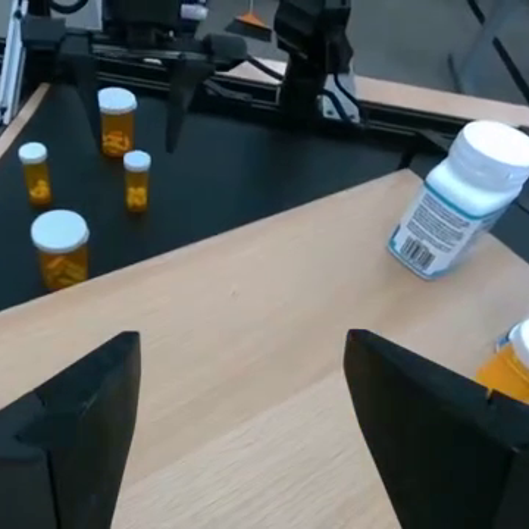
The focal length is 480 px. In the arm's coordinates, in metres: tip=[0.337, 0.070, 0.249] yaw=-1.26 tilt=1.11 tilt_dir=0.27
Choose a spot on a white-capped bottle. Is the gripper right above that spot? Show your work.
White-capped bottle: at (473, 185)
Spot straight below the gripper: (200, 498)
Error right in the picture: about 0.137 m
Error up in the picture: about 0.135 m
Picture right, in the arm's axes = (cos(yaw), sin(yaw)) = (cos(-1.26), sin(-1.26)) = (0.306, -0.952)
Picture up, in the arm's axes = (-sin(yaw), cos(yaw)) = (0.952, 0.306)
Move = error right * picture right + error up * picture up = 0.137 * (0.306, -0.952) + 0.135 * (0.952, 0.306) = (0.170, -0.089) m
Goal = tip + move = (0.337, 0.070) + (0.170, -0.089) = (0.507, -0.019) m
Distance to move = sqrt(0.170^2 + (-0.089)^2) = 0.192 m
Lined up (within 0.02 m)? 0.192 >= 0.02, so no
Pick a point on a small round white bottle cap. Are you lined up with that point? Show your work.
Small round white bottle cap: at (58, 228)
Spot straight below the gripper: (200, 498)
Error right in the picture: about -0.110 m
Error up in the picture: about 0.229 m
Picture right, in the arm's axes = (cos(yaw), sin(yaw)) = (cos(-1.26), sin(-1.26)) = (0.306, -0.952)
Picture up, in the arm's axes = (-sin(yaw), cos(yaw)) = (0.952, 0.306)
Move = error right * picture right + error up * picture up = -0.110 * (0.306, -0.952) + 0.229 * (0.952, 0.306) = (0.184, 0.175) m
Goal = tip + move = (0.337, 0.070) + (0.184, 0.175) = (0.521, 0.245) m
Distance to move = sqrt(0.184^2 + 0.175^2) = 0.254 m
Lined up (within 0.02 m)? 0.254 >= 0.02, so no
